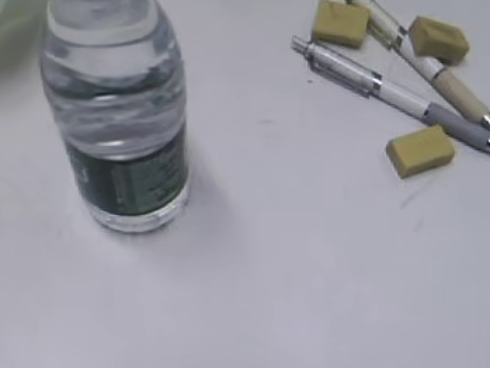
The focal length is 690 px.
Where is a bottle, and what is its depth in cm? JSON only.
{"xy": [111, 55], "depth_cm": 25.6}
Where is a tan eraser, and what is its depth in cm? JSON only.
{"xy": [420, 150], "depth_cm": 38.9}
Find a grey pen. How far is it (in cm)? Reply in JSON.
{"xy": [326, 62], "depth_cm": 41.6}
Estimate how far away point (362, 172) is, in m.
0.395
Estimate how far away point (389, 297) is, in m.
0.366
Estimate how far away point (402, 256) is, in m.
0.375
